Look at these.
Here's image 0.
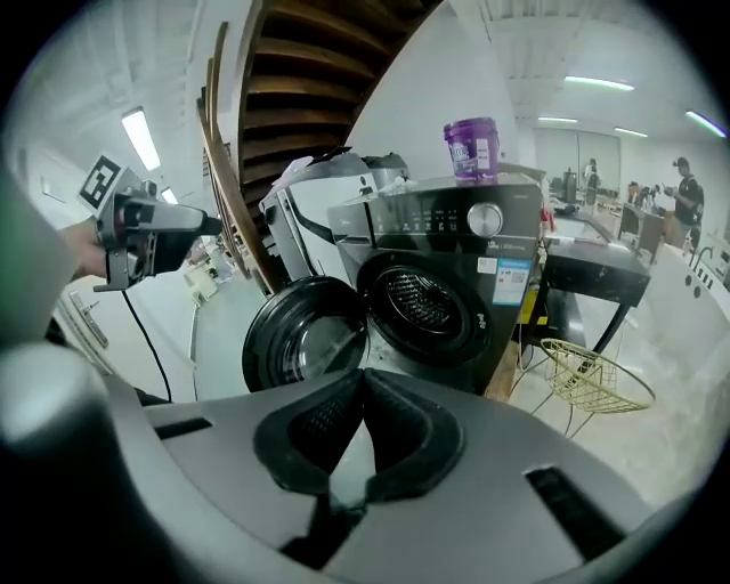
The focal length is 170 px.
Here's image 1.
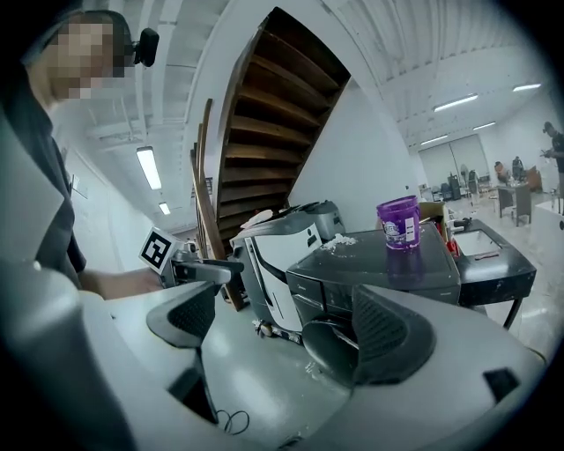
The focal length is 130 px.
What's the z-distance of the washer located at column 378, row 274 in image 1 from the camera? Roughly 32.3 cm.
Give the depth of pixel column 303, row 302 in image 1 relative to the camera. Roughly 50.6 cm.
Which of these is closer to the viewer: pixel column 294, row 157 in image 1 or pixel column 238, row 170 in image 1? Pixel column 238, row 170 in image 1.
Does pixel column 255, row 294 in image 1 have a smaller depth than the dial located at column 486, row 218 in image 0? No.
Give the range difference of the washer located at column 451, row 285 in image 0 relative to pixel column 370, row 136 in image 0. Roughly -105.0 cm.
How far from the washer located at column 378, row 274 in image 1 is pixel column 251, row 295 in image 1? Roughly 106.3 cm.
